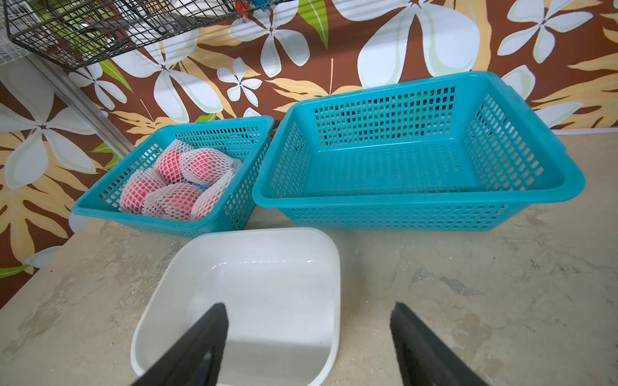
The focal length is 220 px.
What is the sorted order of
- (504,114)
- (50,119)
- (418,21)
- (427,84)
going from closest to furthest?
1. (504,114)
2. (418,21)
3. (427,84)
4. (50,119)

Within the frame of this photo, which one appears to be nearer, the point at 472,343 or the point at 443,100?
the point at 472,343

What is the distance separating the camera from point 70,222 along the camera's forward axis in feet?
1.917

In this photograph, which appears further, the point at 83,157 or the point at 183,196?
the point at 83,157

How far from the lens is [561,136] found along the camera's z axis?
36.6 centimetres

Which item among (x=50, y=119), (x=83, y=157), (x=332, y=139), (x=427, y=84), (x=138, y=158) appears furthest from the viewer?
(x=83, y=157)

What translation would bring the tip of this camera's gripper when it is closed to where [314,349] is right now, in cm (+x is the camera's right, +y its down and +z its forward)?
(0.8, 12.1, 15.9)

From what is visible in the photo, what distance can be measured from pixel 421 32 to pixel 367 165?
214 mm

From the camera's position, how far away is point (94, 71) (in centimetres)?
52.8

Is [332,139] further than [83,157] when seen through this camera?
No

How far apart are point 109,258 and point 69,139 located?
1.220 feet

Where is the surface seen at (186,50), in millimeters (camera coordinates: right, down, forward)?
(-247, -271, 442)

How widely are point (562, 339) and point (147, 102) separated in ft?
2.711

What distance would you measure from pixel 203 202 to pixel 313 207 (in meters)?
0.198

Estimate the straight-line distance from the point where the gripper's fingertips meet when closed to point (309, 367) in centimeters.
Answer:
20.0

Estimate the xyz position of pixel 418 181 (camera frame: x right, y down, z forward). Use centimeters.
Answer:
(18.9, -1.6, 37.0)

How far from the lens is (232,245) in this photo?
335 millimetres

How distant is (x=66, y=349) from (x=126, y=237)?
0.197 m

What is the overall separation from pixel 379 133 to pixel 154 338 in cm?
46.9

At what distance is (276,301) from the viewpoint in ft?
0.991

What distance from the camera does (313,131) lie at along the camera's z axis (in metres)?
0.465

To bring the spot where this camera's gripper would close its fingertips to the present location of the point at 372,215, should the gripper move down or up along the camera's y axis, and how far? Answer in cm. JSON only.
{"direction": "up", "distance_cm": 2.2}

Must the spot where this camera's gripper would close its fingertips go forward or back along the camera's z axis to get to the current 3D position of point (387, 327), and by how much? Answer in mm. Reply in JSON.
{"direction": "forward", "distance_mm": 157}

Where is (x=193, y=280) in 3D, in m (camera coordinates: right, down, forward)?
(-0.176, 0.127, 0.335)

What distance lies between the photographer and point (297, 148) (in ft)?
1.401

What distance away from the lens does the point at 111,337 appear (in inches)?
13.17

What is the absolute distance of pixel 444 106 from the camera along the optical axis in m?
0.391
